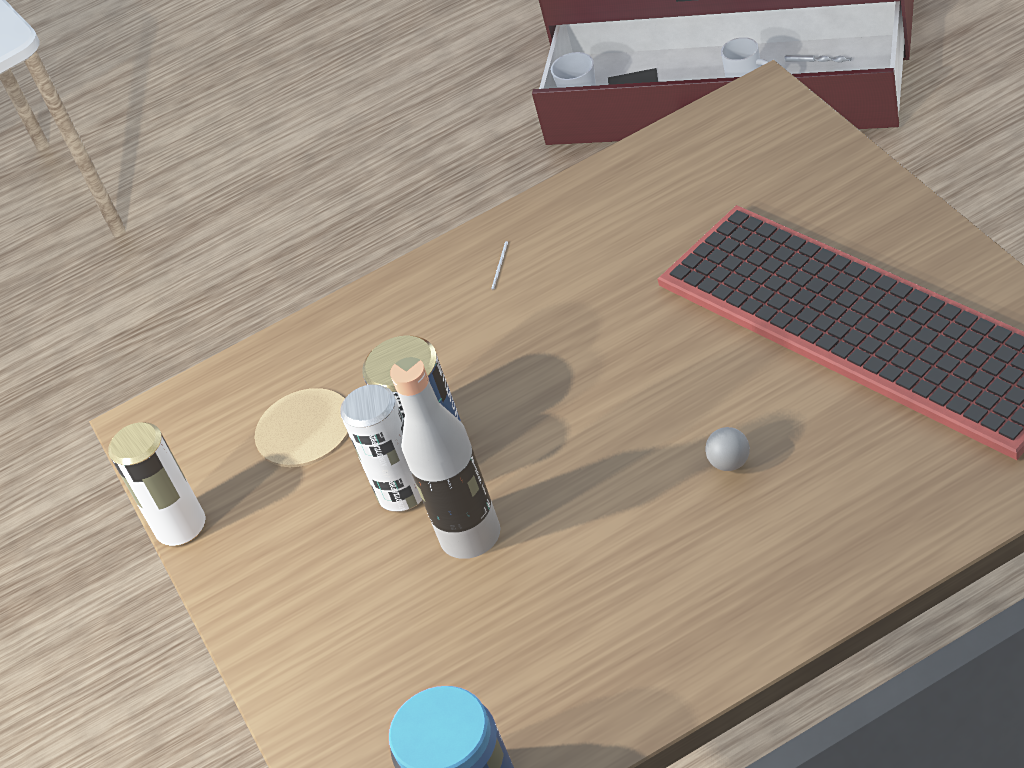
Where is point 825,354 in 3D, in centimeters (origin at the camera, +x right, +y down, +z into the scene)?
(30.5, -2.9, 183.1)

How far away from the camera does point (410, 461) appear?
5.538 ft

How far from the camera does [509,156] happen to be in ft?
11.491

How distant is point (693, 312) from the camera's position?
1.930m

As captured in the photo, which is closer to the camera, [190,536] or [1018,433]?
[1018,433]

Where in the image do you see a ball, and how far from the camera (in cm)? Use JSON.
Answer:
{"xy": [727, 449], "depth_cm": 174.8}

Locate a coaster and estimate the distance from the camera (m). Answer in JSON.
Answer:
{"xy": [301, 428], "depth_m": 1.936}

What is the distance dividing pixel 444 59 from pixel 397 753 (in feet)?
7.983

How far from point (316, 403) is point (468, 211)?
1.508 meters

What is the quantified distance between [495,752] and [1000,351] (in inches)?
24.91

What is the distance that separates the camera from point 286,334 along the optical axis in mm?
2045

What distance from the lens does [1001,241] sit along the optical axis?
10.083 feet

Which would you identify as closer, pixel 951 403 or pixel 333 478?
pixel 951 403

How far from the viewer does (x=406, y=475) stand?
1.799 m

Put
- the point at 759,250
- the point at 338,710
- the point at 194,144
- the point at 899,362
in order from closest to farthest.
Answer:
the point at 338,710
the point at 899,362
the point at 759,250
the point at 194,144

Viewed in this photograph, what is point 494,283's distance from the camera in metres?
2.022

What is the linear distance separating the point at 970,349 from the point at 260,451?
714 millimetres

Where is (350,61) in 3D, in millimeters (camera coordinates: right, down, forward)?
(-328, -654, 3821)

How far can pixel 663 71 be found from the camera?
3.558 m
